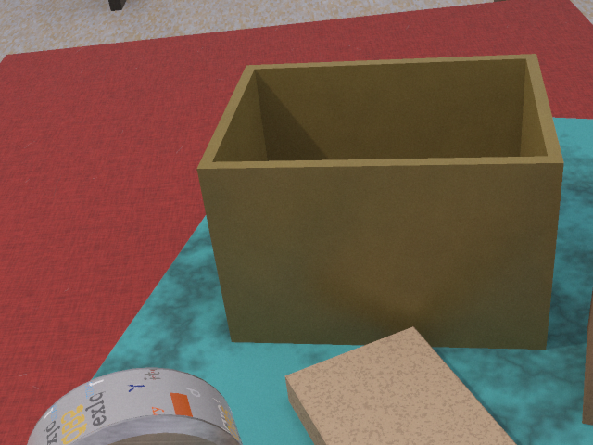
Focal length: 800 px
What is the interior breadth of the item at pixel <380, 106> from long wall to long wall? about 0.108 m
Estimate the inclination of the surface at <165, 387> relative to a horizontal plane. about 28°
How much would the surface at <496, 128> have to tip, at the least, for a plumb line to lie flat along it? about 0°
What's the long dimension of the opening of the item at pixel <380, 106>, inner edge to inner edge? about 0.154 m
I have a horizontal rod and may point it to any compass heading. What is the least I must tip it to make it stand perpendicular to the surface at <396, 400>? about 90°
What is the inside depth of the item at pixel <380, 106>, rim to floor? about 0.104 m
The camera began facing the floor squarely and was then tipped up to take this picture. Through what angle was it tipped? about 56°
